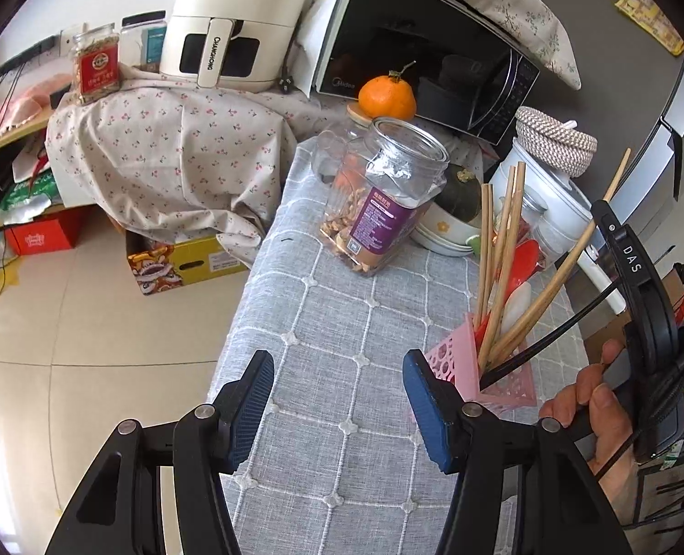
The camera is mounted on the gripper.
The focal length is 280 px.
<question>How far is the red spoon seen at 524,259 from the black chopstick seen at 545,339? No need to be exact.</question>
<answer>Approximately 82mm.</answer>
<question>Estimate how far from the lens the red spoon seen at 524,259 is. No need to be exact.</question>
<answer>Depth: 173mm.</answer>
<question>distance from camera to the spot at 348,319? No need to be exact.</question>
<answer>297mm or so.</answer>
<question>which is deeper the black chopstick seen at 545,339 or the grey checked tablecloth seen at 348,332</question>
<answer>The grey checked tablecloth is further away.</answer>
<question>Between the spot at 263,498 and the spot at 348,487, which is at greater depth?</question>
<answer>The spot at 348,487 is more distant.</answer>
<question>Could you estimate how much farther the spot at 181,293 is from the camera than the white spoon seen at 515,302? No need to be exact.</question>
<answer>The spot at 181,293 is 370mm farther back.</answer>
